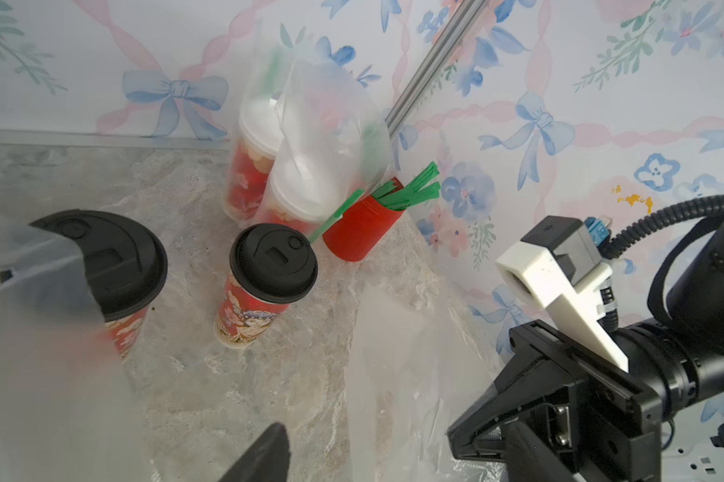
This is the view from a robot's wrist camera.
If the gripper moves 0.07 m in the direction it points, is it still short of the black-lidded cup at pixel (x=125, y=257), or not? True or false?
Answer:
True
Determine if the black-lidded cup at pixel (x=125, y=257) is positioned left of the end effector. True or false?
Answer:
True
Lateral offset, tool tip to the red printed cup at pixel (x=274, y=269)?
Answer:
0.125 m left
Find the left/right offset of the green straw at pixel (x=358, y=193) relative to the tips of the gripper.
Answer:
0.051 m left
How far does the arm still need to advance before the fingertips are even with the red printed cup at pixel (x=274, y=269)?
Answer:
0.207 m
Estimate the camera's range to the green straw at pixel (x=358, y=193).
Answer:
0.365 m
